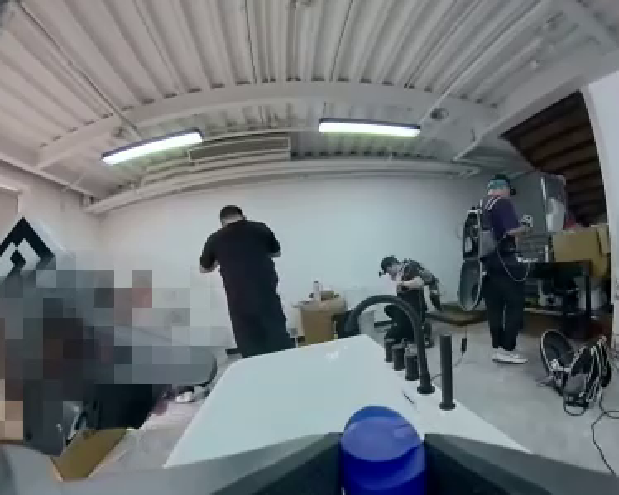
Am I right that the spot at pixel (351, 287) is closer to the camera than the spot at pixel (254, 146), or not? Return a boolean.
false
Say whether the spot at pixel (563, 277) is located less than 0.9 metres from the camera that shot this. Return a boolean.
false
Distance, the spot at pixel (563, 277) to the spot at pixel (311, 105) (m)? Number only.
3.24
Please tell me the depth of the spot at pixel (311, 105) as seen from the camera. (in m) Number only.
2.94
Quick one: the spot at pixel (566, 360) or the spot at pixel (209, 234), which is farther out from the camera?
spot at pixel (209, 234)
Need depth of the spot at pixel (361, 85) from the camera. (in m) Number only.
2.56
